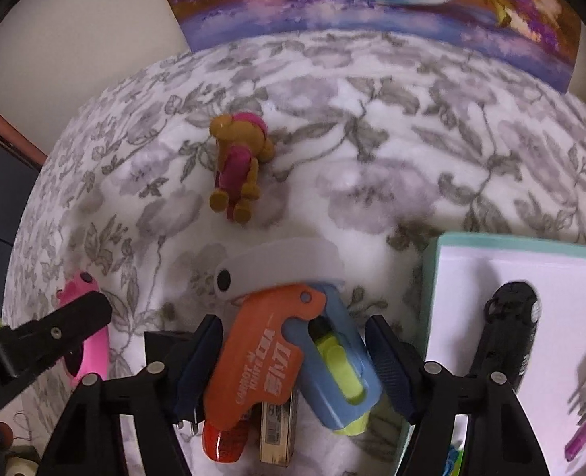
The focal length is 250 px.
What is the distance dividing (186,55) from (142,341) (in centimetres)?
42.5

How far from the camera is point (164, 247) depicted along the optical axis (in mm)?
172

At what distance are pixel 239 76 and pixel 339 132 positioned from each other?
151mm

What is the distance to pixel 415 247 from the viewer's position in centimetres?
13.1

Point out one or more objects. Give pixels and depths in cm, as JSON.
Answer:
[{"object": "white tray", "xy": [468, 291], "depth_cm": 11.2}, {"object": "orange-and-blue utility knives", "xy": [287, 355], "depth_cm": 8.9}, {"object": "plush floral blanket", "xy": [368, 162], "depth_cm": 15.5}]

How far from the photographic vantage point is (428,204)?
5.38 inches

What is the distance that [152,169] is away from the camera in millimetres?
209

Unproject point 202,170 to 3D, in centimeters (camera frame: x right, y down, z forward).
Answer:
(-7.3, -5.6, 18.8)

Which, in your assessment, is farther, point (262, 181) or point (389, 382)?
point (262, 181)

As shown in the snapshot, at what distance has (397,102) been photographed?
16.6 cm

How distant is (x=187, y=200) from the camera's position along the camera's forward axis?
181 millimetres

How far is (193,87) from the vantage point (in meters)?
0.248

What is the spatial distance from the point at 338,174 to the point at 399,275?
7.5cm

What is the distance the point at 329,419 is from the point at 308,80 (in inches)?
9.23

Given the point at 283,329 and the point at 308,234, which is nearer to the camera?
the point at 283,329

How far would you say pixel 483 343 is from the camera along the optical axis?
3.73 inches

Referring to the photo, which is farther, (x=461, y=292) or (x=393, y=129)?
(x=393, y=129)

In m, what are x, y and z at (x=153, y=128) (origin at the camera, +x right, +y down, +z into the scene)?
(-0.164, -0.132, 0.238)
